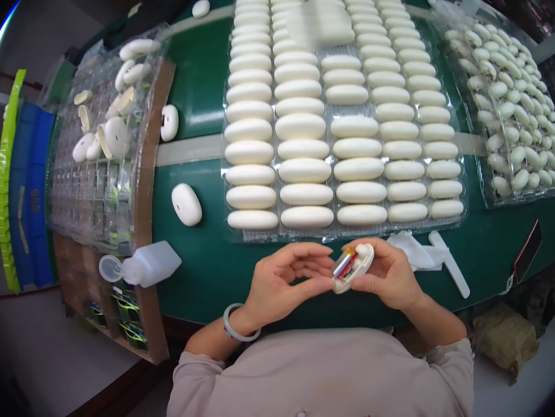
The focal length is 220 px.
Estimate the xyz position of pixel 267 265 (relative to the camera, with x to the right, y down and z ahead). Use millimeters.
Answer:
(-11, 61, 228)

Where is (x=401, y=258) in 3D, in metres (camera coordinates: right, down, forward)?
(0.148, 0.062, 0.223)

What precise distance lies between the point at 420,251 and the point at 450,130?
205 mm

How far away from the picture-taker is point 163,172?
1.150ft

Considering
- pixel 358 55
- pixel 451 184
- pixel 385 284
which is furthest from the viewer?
pixel 358 55

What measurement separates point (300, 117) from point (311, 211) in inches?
5.06

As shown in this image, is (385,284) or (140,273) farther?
(140,273)

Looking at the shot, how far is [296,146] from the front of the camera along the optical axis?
0.904ft

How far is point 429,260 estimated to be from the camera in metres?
0.274

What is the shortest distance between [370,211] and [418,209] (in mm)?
84

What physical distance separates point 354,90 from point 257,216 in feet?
0.777

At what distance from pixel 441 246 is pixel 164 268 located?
0.446 metres

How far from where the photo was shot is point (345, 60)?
0.905ft

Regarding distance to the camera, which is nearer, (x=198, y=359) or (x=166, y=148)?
(x=198, y=359)

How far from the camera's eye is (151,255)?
284 mm

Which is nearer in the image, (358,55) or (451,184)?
(451,184)

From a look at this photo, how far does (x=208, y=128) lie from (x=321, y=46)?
243 mm

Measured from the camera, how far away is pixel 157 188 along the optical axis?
0.351 m

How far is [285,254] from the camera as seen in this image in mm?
226

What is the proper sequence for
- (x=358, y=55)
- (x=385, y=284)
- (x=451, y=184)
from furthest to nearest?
(x=358, y=55) > (x=451, y=184) > (x=385, y=284)

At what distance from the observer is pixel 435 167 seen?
0.835ft

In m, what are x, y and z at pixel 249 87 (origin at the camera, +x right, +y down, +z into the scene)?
(-0.043, -0.183, 0.287)

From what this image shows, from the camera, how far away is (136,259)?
26.1 centimetres
